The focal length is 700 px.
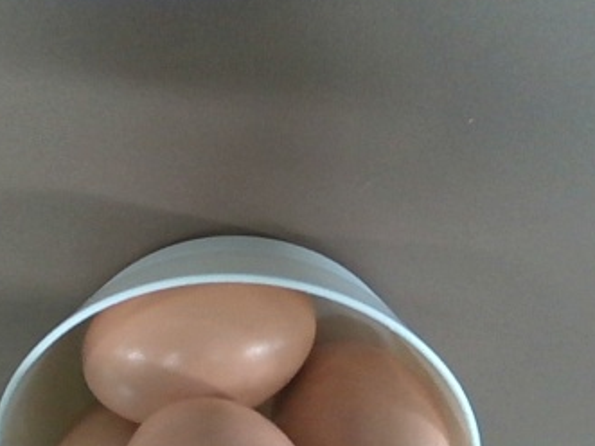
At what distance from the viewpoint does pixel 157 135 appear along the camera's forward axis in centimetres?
17.4

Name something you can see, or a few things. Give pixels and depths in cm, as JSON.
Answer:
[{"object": "bowl", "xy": [31, 396], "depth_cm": 16.3}]

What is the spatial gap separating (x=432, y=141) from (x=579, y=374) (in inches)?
3.50

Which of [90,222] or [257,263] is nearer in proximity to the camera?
[257,263]

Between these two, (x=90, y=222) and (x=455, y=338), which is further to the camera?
(x=455, y=338)

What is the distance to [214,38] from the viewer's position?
166 mm

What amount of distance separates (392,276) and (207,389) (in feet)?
0.212

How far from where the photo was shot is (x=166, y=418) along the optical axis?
0.453ft

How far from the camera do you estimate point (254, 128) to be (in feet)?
0.575

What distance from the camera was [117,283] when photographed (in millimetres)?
159

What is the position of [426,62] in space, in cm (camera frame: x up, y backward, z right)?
(3.7, -17.2, 3.0)

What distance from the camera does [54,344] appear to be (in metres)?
0.156

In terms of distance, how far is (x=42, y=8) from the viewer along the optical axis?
16.1 centimetres

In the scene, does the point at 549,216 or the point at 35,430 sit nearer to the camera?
the point at 35,430

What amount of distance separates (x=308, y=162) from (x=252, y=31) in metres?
0.035

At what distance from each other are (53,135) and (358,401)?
0.100m

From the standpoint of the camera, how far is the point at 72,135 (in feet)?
0.566

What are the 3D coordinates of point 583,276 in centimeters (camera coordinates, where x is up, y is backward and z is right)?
(-1.5, -19.9, 7.8)
